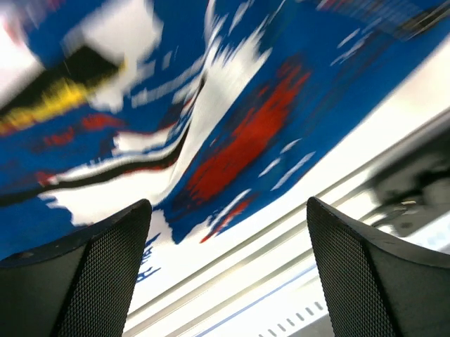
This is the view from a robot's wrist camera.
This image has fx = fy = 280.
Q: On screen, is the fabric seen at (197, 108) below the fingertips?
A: no
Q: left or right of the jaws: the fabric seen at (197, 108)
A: left
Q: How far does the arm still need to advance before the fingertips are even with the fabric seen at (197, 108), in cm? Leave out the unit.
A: 5.7
